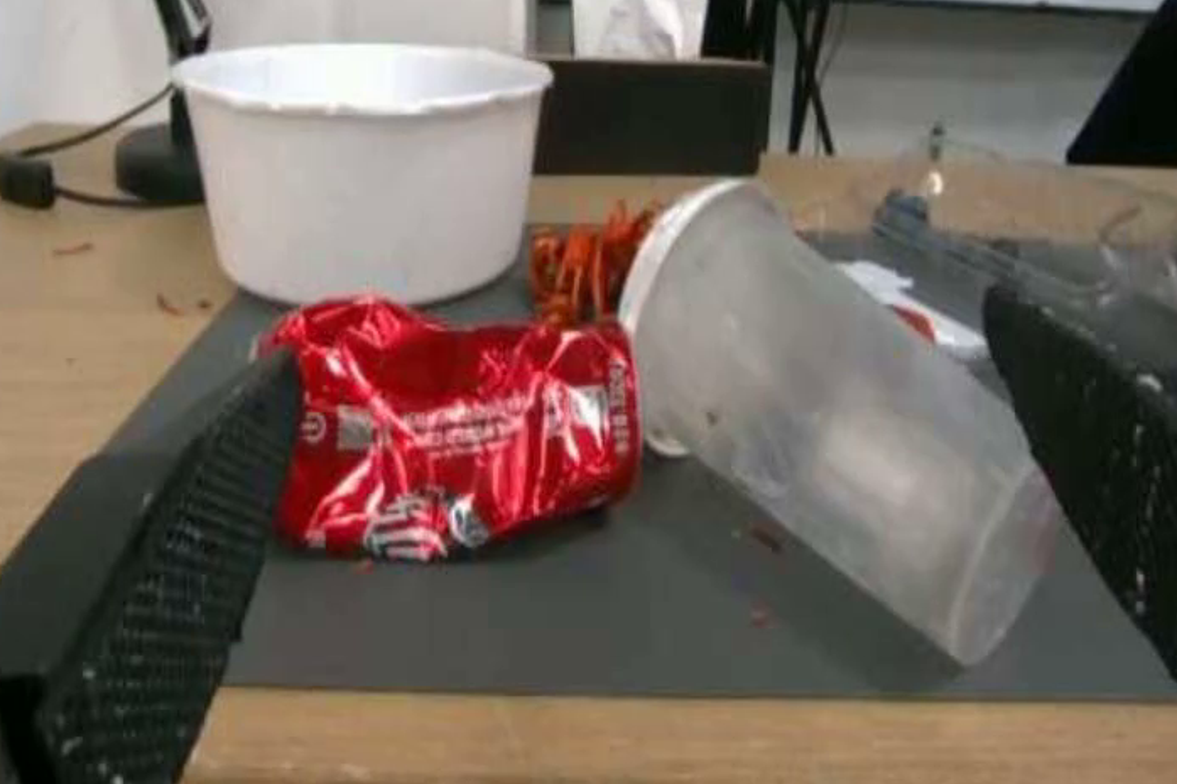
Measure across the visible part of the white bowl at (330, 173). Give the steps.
Actual size ≈ 17.9 cm
Opposite edges: (203, 173), (529, 173)
Size in pixels = 529 - 203 = 326 px
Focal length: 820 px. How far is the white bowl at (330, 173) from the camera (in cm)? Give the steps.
Depth = focal length * actual size / size in pixels = 820 * 17.9 / 326 = 45.0 cm
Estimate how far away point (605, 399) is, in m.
0.282
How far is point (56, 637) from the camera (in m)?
0.066
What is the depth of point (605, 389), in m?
0.283
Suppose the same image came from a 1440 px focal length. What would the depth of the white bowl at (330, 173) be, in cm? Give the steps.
Depth = focal length * actual size / size in pixels = 1440 * 17.9 / 326 = 79.1 cm
